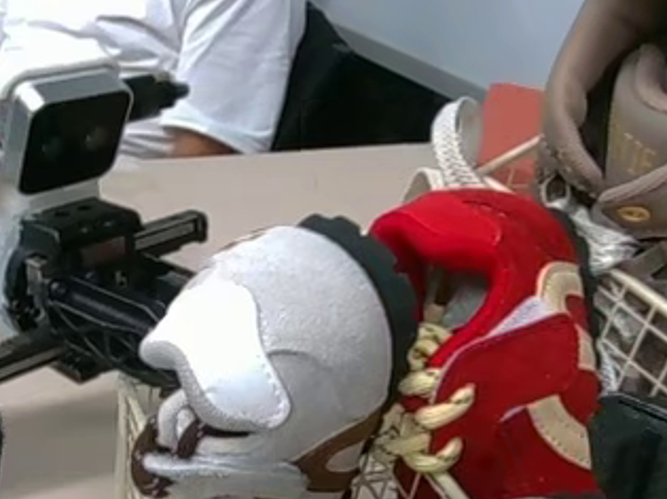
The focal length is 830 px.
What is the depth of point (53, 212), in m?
0.299
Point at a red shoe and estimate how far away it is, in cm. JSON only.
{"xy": [498, 390], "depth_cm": 22.3}
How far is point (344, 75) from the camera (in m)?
0.986
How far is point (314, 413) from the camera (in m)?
0.205
